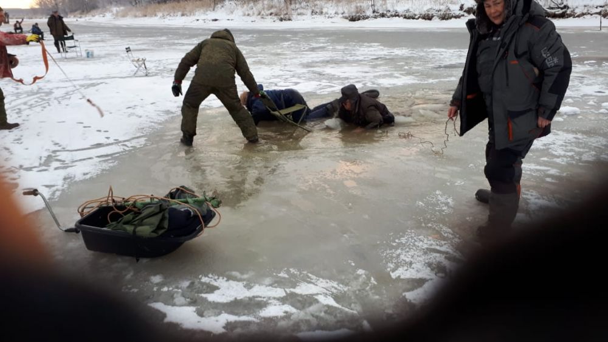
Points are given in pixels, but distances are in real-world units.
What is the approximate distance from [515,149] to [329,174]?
6.20 ft

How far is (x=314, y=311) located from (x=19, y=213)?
2.77 m

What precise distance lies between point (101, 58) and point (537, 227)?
556 inches

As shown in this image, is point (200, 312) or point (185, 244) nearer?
point (200, 312)

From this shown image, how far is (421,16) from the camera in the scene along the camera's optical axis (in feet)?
85.5

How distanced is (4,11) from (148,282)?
490 centimetres

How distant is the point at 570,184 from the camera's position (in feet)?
12.3

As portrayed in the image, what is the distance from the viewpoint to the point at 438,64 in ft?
34.6

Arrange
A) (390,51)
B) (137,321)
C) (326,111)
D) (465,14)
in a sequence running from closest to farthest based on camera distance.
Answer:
(137,321) → (326,111) → (390,51) → (465,14)

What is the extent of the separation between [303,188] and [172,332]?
76.7 inches

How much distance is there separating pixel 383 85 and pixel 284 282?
654cm

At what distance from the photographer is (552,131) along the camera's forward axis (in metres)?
5.12

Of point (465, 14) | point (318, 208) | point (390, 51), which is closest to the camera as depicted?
point (318, 208)

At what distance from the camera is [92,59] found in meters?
13.5

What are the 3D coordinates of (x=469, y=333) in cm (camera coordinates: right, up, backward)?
(85, -84, -214)

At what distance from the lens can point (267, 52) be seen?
1427 centimetres

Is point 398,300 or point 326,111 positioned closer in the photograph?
point 398,300

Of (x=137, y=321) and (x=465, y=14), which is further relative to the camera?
(x=465, y=14)

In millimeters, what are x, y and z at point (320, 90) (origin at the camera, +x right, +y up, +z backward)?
(316, 1568, -8148)

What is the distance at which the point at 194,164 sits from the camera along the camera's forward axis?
15.1 ft

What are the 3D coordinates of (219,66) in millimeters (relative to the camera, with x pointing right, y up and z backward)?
(-980, 1205, -4801)

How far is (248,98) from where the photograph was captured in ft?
20.7

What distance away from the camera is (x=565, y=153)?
447 cm
